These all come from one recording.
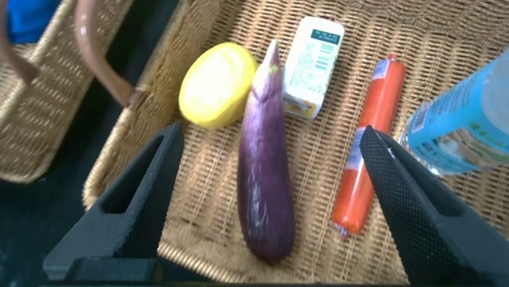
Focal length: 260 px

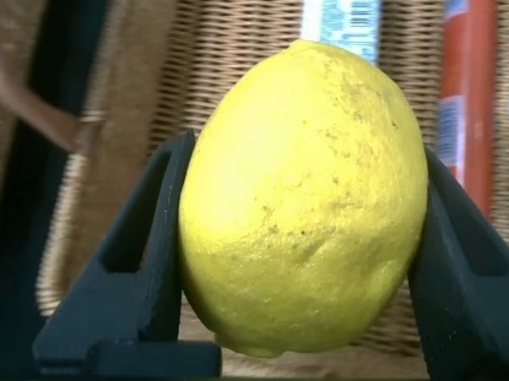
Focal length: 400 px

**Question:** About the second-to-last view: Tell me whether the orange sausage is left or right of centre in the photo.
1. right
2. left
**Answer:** 1.

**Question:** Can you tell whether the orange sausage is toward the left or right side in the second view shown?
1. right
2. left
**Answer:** 1.

